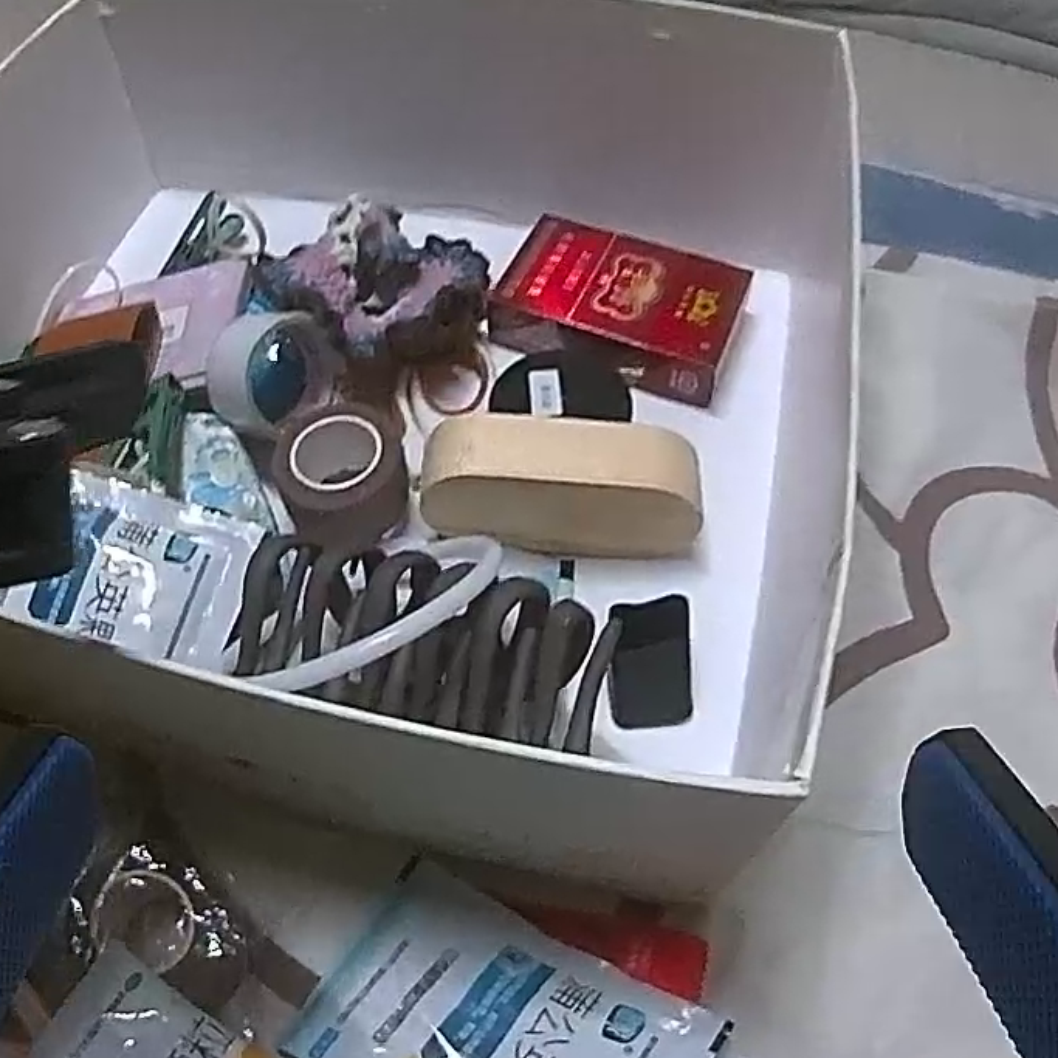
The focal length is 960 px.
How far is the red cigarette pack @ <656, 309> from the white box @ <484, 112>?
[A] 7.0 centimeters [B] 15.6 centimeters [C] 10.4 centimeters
[C]
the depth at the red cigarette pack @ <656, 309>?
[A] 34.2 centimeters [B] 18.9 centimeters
[A]
